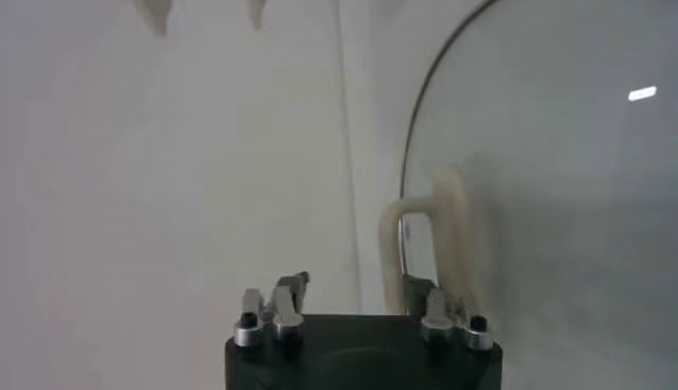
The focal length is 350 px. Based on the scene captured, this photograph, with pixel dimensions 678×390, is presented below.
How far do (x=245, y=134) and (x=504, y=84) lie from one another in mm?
425

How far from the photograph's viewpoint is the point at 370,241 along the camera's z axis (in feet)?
1.491

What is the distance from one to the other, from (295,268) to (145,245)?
8.93 inches

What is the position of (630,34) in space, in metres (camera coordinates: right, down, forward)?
(0.102, -0.057, 0.121)

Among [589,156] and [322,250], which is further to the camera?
[322,250]

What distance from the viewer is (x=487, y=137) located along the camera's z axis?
0.202m

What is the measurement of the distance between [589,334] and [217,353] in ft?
1.716

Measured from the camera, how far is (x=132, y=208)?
0.517 meters

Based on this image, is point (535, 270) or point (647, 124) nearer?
point (647, 124)

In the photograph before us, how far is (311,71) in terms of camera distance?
54.1 centimetres

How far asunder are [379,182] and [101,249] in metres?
0.427

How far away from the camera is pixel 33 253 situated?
49.9cm

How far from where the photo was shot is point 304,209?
1.807 feet

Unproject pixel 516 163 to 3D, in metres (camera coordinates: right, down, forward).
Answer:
(0.092, -0.017, 0.181)

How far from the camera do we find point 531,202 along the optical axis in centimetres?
17.4

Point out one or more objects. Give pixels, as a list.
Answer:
- cream bar handle (429, 249)

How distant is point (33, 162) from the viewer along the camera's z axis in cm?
49.6

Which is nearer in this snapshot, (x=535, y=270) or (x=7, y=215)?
(x=535, y=270)
